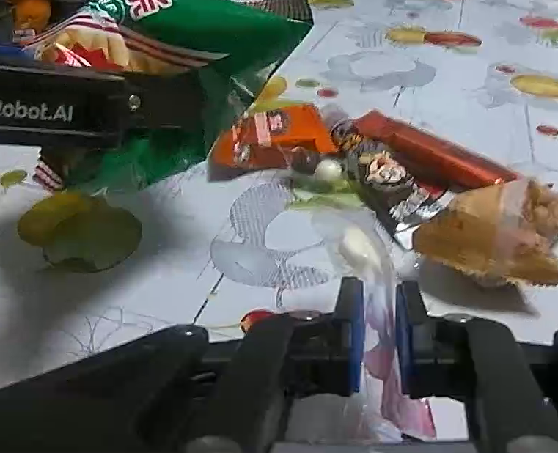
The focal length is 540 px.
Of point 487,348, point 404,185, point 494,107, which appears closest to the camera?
point 487,348

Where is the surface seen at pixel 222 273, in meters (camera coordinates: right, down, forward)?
(-0.027, 0.022, 0.254)

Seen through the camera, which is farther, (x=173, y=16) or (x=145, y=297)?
(x=145, y=297)

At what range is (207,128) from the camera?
8.18 inches

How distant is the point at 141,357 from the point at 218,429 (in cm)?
2.4

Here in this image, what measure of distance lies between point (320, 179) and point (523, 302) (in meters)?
0.13

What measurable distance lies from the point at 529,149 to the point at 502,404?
12.05 inches

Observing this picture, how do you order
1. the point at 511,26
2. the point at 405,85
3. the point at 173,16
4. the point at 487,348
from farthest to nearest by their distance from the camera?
1. the point at 511,26
2. the point at 405,85
3. the point at 173,16
4. the point at 487,348

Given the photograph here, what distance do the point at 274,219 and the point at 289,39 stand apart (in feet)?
0.37

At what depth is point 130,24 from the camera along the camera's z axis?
0.612ft

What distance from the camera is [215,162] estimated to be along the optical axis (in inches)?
13.32

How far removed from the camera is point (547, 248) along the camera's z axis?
202mm

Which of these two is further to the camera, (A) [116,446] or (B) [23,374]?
(B) [23,374]

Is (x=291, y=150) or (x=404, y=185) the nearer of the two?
(x=404, y=185)

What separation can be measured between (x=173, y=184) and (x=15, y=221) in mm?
100

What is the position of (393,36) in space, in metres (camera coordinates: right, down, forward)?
(0.116, -0.197, 0.533)

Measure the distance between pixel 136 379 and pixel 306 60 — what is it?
447 mm

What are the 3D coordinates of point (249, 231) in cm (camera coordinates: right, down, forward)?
(-1.5, 0.3, 28.0)

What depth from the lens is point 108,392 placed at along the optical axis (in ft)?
0.24

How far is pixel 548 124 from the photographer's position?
1.171ft

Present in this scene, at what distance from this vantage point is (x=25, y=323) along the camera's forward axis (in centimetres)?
23.2

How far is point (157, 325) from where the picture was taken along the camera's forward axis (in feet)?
0.75

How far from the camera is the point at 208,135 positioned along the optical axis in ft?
0.69
